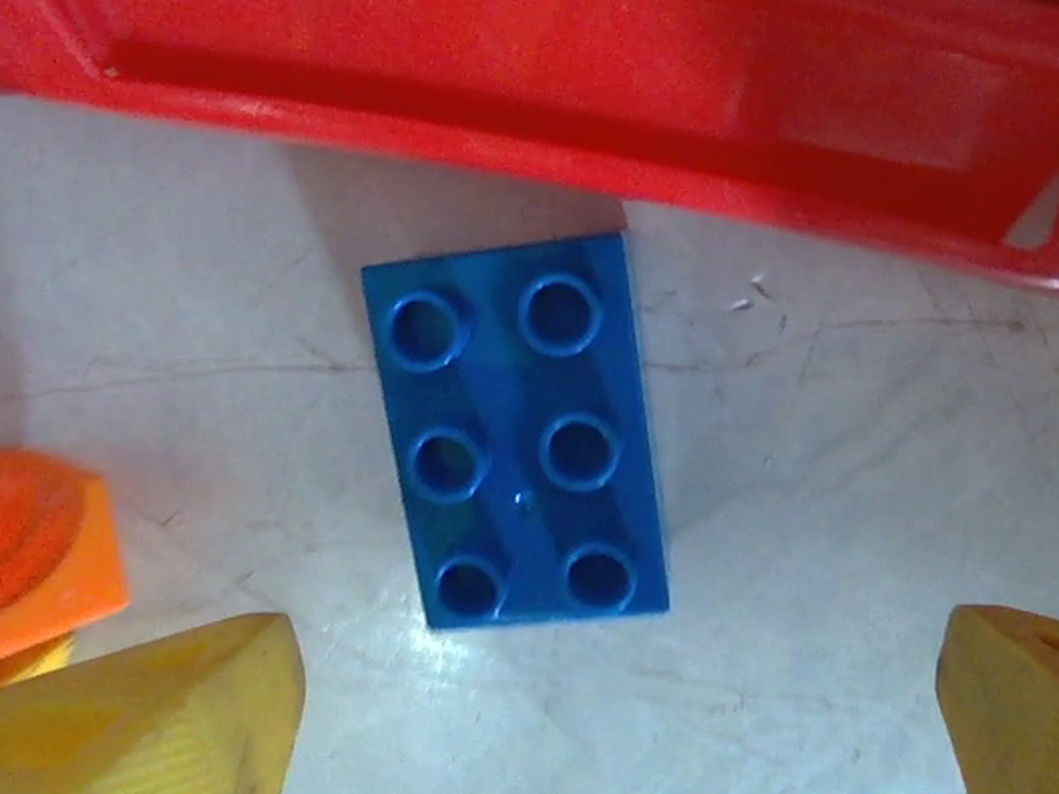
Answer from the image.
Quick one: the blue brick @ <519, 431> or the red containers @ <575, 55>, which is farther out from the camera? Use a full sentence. Of the two, the red containers @ <575, 55> and the blue brick @ <519, 431>, the farther is the blue brick.
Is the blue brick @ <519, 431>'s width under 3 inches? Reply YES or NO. YES
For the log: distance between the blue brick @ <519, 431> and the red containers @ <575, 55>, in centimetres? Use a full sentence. The direct distance between the blue brick @ <519, 431> and the red containers @ <575, 55> works out to 4.4 centimetres.
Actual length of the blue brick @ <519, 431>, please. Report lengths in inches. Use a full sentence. Taking its longest dimension, the blue brick @ <519, 431> measures about 1.8 inches.
